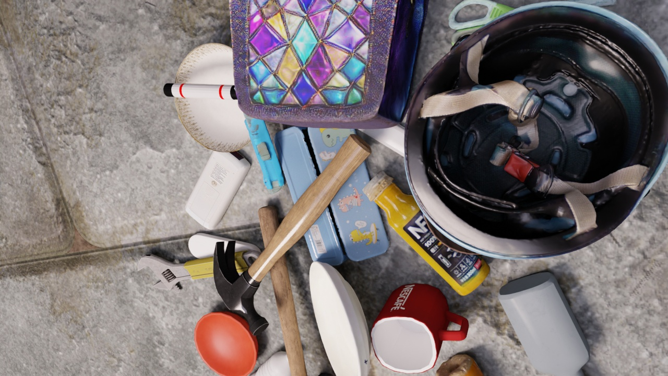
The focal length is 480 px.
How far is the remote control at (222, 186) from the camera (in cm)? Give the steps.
Edges: (237, 151), (198, 222)
Real size across the line of sight: about 12.6 cm
Apparent size = sqrt((237 - 198)^2 + (222 - 151)^2) = 81 px
Distance = focal length * real size / apparent size = 480 * 12.6 / 81 = 74.7 cm
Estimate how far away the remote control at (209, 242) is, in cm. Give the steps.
Edges: (188, 249), (259, 249)
Real size across the line of sight: about 11.6 cm
Apparent size = 259 - 188 = 71 px
Distance = focal length * real size / apparent size = 480 * 11.6 / 71 = 78.4 cm
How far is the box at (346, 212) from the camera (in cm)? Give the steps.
Edges: (311, 129), (355, 261)
Real size across the line of sight: about 19.3 cm
Apparent size = sqrt((355 - 311)^2 + (261 - 129)^2) = 139 px
Distance = focal length * real size / apparent size = 480 * 19.3 / 139 = 66.6 cm
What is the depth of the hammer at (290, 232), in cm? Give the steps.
Edges: (362, 139), (249, 330)
Real size across the line of sight: about 30.0 cm
Apparent size = sqrt((362 - 249)^2 + (330 - 139)^2) = 222 px
Distance = focal length * real size / apparent size = 480 * 30.0 / 222 = 64.9 cm
